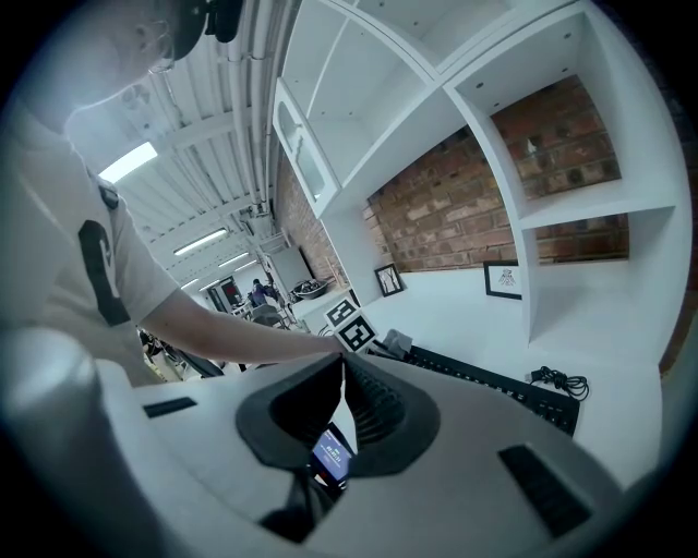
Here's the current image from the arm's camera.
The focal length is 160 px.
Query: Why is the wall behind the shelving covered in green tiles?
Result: The wall isn't green tile; it is made of reddish-brown brick.
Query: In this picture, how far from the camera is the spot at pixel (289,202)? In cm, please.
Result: 225.3
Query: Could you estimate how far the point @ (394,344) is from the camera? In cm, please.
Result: 36.9
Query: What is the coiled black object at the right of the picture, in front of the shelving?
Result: It is a bundled black cable.
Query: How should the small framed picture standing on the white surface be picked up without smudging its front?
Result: Grip it by the frame's edges.
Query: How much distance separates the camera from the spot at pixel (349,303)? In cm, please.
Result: 31.4
